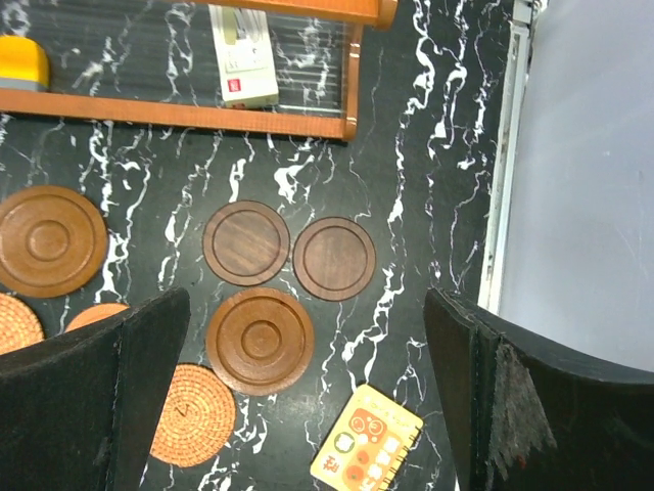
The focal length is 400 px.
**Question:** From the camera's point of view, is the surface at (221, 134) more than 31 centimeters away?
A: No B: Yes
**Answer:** B

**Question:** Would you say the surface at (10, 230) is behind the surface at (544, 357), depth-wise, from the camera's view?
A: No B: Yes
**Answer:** B

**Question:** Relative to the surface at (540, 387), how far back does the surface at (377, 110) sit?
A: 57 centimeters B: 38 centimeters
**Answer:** B

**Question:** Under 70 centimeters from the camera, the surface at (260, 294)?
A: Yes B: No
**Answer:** A

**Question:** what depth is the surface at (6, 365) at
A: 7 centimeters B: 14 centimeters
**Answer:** A

